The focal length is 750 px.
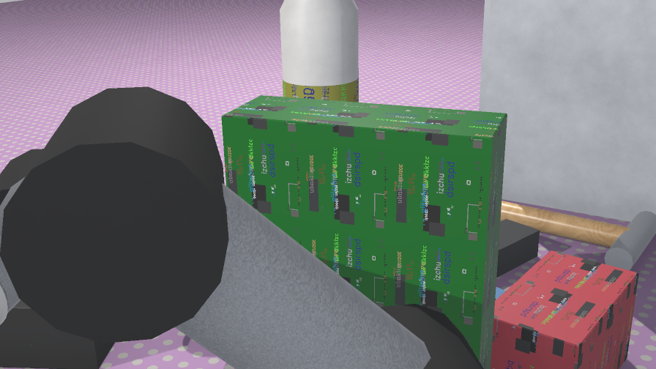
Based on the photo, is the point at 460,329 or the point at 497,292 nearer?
the point at 460,329

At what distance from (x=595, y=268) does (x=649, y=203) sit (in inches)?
11.76

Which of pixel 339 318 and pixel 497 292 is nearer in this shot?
pixel 339 318

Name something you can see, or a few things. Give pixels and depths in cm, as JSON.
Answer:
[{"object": "box", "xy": [565, 316], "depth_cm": 51.0}]

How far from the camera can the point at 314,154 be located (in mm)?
444

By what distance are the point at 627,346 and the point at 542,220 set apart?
238 mm

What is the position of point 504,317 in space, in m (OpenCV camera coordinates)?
(0.120, 0.090, 0.510)

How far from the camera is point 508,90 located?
2.862 feet

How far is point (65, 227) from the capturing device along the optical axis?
247 millimetres

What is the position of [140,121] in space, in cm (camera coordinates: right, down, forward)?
(-6.6, -2.2, 26.4)

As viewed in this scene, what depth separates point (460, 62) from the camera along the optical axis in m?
1.712

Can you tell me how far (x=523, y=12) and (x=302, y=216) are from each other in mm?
489

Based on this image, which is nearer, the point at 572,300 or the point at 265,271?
the point at 265,271

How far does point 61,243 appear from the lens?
248mm

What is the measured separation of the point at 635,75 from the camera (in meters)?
0.796

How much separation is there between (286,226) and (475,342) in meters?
0.134

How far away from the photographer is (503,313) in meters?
0.515

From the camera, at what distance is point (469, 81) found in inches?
60.14
